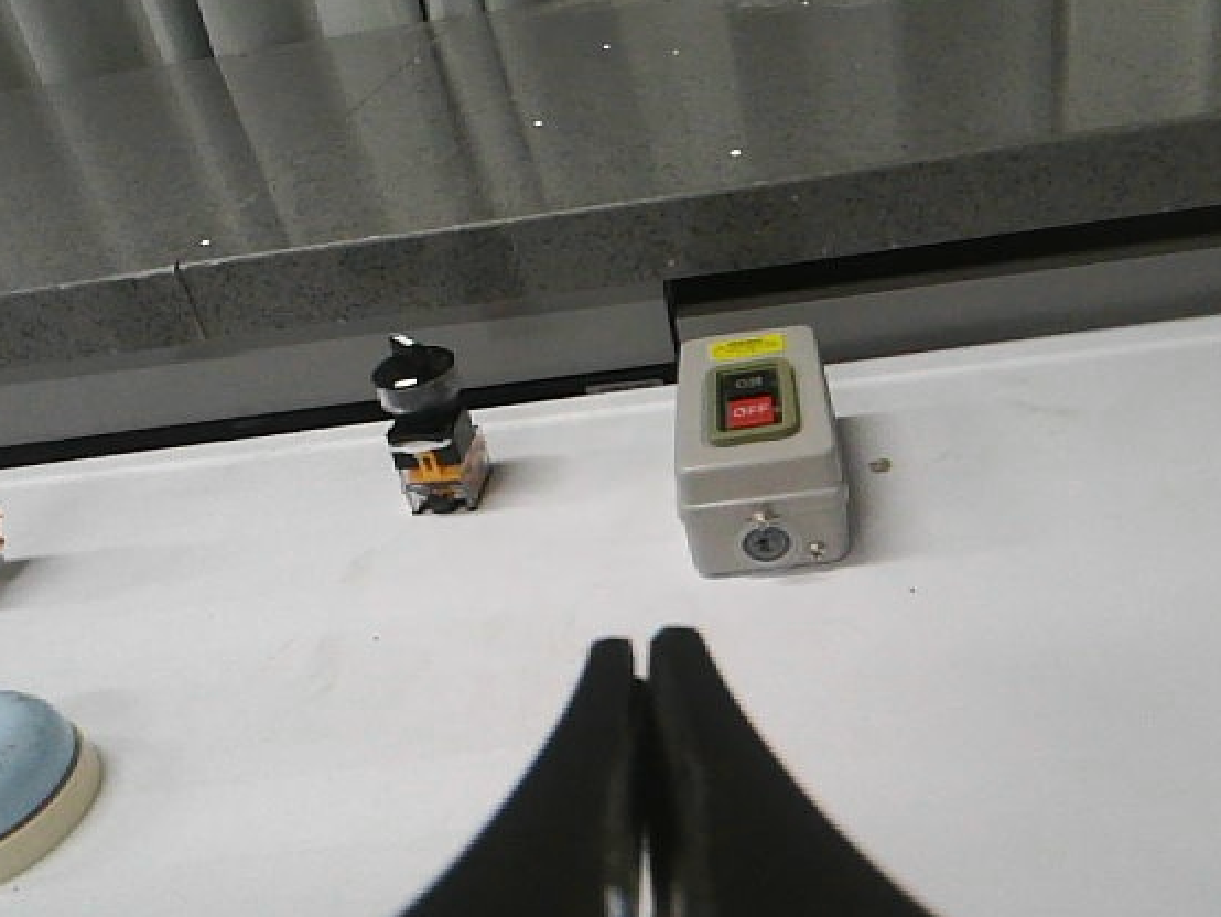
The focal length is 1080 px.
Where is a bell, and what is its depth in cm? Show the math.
Pixel: (5, 785)
Opposite edges: (22, 693), (22, 874)
Apparent span = 874 - 693 = 181 px
Actual span: about 5.5 cm
Depth = focal length * actual span / apparent span = 1080 * 5.5 / 181 = 32.8 cm
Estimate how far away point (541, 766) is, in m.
0.085
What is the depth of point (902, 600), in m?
0.369
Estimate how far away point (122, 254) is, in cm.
53.9
